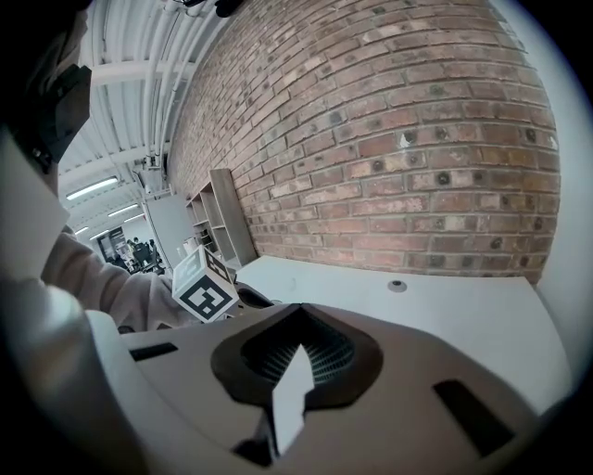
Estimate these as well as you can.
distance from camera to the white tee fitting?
I can't see the white tee fitting here.
